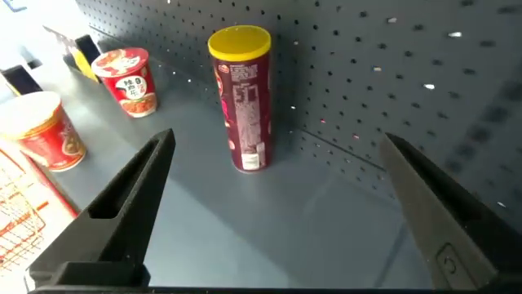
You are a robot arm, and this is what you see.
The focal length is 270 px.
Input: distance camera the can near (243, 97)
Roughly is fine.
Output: 33 centimeters.
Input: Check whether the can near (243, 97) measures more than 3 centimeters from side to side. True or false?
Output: True.
